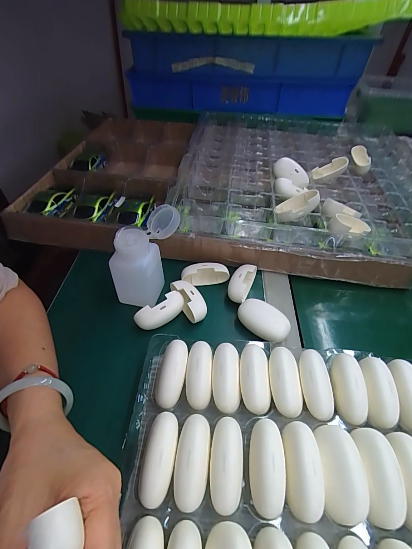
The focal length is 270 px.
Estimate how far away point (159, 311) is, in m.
0.346
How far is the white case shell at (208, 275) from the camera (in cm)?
40.4
